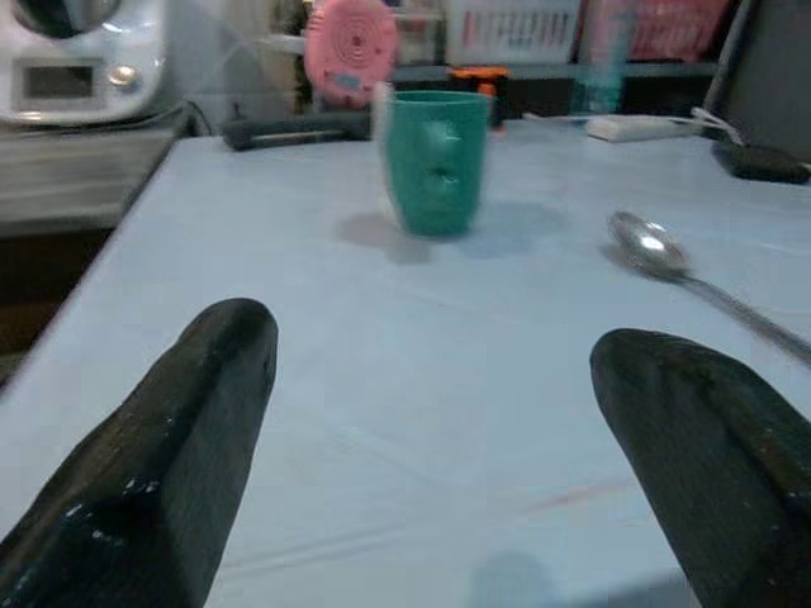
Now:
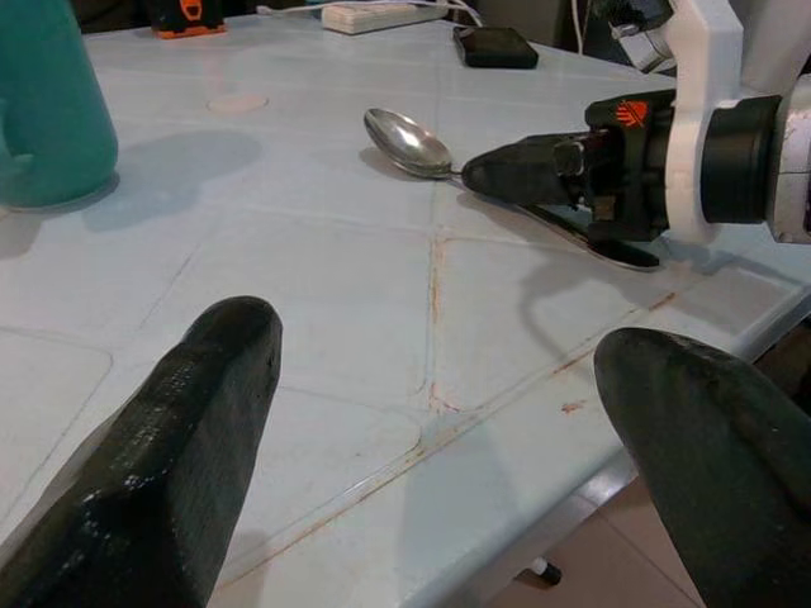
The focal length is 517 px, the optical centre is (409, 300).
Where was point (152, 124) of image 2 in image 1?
hidden
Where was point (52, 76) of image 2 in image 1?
[474, 152]
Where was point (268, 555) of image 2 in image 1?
hidden
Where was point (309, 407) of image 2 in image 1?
hidden
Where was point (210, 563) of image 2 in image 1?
on the gripper
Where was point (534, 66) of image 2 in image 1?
[803, 182]
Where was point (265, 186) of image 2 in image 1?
[583, 246]
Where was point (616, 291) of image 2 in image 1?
out of view
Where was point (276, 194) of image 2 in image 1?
[594, 253]
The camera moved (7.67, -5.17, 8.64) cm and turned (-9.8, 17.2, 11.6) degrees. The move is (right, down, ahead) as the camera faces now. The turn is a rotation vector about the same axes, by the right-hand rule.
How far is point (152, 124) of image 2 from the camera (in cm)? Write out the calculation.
Match in image 1: hidden, so can't triangulate
Depth by eye ≈ 37.1 cm
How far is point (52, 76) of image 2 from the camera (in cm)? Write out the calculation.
Match in image 1: (474, 152)
Lens distortion: small
Without the rotation = (474, 152) rotated by (9.8, -17.2, -11.6) degrees = (274, 52)
Shift in x = 274 − 52 = 222 px
Pixels from centre = 274 − 409 = -135 px
Depth = (focal length × move right − pixels from centre × move ahead) ÷ shift = (517 × 7.67 − (-135) × 8.64) ÷ 222 = (3965.39 − (-1166.4)) ÷ 222 = 5131.79 ÷ 222 = 23.1 cm
